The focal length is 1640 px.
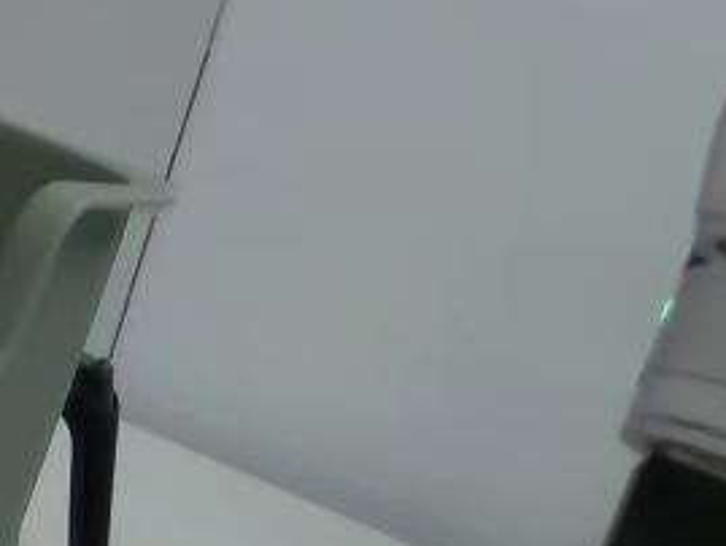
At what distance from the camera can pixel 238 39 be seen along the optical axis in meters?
0.921

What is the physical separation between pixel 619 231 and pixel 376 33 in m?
0.169

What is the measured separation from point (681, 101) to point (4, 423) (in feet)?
2.079

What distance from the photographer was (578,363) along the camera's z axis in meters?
0.892

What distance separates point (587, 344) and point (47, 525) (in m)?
0.332

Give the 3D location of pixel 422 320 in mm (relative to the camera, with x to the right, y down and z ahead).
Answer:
(33, 26, 908)

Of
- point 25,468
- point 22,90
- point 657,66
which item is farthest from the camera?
point 657,66

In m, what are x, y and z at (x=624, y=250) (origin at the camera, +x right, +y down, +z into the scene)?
(0.139, -0.012, 0.883)

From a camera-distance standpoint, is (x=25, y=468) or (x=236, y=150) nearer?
(x=25, y=468)

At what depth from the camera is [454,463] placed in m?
0.909

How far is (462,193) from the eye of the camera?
89.9 centimetres

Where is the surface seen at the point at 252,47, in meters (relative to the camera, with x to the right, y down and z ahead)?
(-0.062, -0.125, 0.919)

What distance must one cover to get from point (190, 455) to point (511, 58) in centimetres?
27.6

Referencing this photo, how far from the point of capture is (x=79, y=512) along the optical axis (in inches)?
21.59

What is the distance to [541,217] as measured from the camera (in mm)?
891

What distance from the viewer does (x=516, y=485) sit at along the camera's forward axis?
90.2 cm

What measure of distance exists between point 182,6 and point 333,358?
0.686ft

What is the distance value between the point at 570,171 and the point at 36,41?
0.295 m

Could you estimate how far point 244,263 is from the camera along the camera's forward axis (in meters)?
0.928

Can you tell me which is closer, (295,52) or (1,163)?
(1,163)

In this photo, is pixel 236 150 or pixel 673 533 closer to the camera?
pixel 673 533

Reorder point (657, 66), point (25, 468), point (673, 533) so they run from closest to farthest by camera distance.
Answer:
1. point (25, 468)
2. point (673, 533)
3. point (657, 66)

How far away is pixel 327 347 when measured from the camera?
3.018 feet
